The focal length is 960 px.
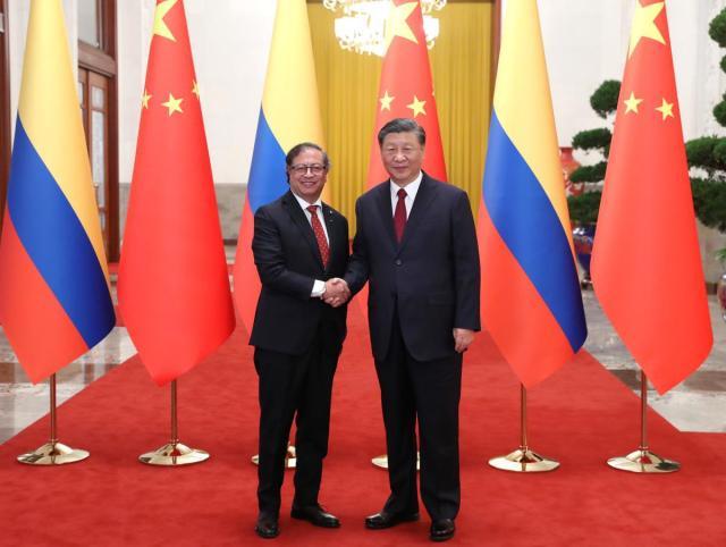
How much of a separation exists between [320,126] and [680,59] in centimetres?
741

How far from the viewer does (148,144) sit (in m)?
3.91

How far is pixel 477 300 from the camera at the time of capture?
306 centimetres

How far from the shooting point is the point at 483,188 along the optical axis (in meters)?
4.01

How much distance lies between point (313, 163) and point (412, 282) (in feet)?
1.66

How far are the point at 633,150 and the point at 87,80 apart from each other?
9810mm

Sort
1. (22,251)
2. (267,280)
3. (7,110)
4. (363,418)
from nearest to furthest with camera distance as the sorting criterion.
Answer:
(267,280), (22,251), (363,418), (7,110)

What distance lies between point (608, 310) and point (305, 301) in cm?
141

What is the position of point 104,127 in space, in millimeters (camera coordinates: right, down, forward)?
(-3519, -1988, 13125)

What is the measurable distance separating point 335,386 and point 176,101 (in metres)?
2.28

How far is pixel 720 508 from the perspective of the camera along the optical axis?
135 inches

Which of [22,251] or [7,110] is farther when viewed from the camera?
[7,110]

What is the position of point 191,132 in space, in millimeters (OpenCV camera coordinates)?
(-702, -577, 3930)

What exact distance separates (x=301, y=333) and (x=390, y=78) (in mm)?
1523

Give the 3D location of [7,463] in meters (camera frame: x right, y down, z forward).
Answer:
(-1.46, 0.78, 3.96)

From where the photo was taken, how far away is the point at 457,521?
130 inches

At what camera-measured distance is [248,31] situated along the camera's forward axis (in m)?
15.4

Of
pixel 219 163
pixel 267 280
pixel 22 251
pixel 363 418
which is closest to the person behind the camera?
pixel 267 280

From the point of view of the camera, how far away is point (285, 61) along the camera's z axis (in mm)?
4230

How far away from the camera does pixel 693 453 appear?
4.20m

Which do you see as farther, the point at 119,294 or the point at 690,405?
the point at 690,405

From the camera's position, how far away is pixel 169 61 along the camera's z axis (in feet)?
12.9

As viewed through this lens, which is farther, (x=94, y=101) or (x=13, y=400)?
(x=94, y=101)
